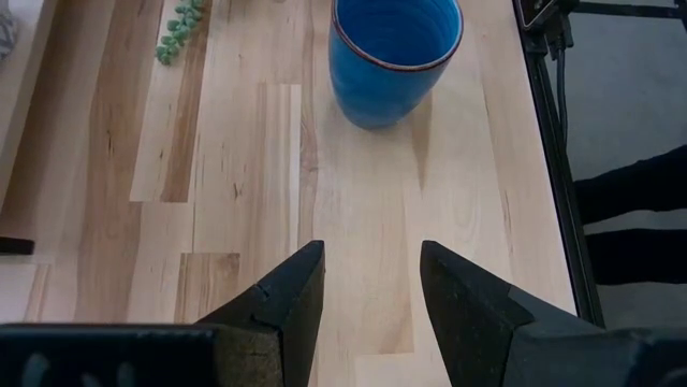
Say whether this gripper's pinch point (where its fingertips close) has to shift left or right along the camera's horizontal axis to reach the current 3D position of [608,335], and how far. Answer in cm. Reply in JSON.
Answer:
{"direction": "right", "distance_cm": 2.1}

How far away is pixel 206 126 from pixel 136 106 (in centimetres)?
6.1

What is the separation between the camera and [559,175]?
32.0 cm

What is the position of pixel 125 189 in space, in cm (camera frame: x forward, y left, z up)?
(27.2, 17.4, 0.6)

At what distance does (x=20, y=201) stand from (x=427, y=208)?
0.317m

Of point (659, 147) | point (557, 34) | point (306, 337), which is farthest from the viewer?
point (659, 147)

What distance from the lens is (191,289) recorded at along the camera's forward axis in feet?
0.839

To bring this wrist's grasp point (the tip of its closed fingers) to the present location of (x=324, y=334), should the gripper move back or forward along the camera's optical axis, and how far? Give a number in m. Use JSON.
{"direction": "forward", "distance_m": 0.146}

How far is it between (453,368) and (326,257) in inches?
7.70

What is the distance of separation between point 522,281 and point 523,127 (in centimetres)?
14.6

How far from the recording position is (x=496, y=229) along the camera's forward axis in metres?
0.297

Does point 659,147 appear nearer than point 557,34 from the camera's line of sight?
No

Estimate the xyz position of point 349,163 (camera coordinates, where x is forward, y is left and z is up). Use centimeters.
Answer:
(30.1, -0.3, 2.8)

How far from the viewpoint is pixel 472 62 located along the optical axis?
34.9 centimetres

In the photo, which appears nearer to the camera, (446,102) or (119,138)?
(119,138)

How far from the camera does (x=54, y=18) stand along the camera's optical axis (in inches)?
12.10

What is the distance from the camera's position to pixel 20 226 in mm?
254

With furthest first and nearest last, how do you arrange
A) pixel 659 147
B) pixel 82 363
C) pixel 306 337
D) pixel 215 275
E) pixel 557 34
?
pixel 659 147 → pixel 557 34 → pixel 215 275 → pixel 306 337 → pixel 82 363

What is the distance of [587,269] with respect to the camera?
29.3 cm

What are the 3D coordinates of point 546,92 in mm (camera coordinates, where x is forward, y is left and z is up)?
(348, -203, 105)

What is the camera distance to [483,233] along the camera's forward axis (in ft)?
0.968

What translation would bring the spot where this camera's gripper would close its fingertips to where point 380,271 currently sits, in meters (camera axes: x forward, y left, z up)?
(0.166, -0.017, -0.040)

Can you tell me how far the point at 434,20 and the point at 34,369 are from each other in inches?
10.77

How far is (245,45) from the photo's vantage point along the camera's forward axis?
0.324 m

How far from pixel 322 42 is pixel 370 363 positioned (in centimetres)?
28.6

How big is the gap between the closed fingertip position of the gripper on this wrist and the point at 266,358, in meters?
0.064

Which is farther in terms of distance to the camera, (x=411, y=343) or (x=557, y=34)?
(x=557, y=34)
